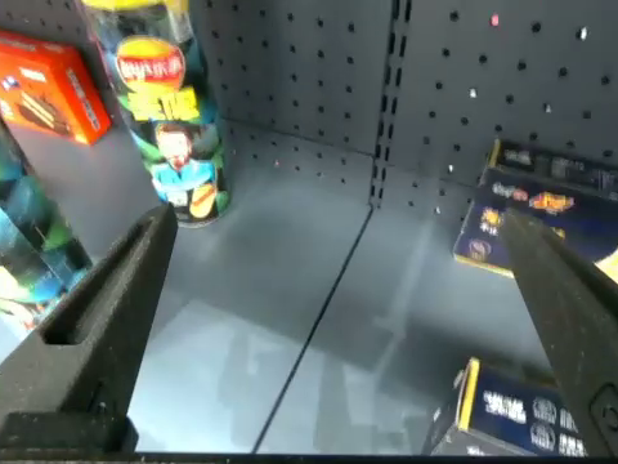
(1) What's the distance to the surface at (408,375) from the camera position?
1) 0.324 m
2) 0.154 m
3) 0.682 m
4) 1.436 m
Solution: 1
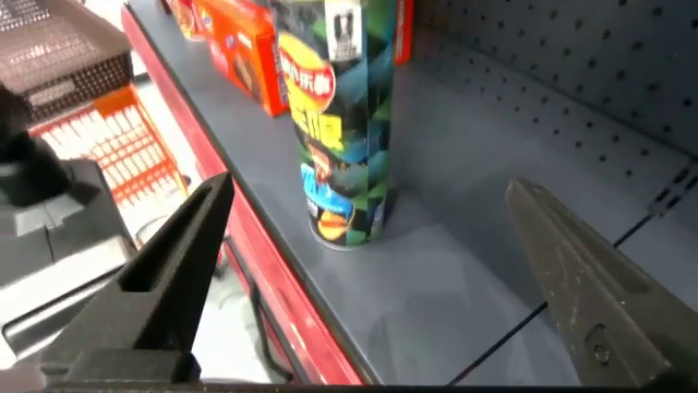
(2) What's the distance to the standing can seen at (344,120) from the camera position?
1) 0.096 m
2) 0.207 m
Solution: 2
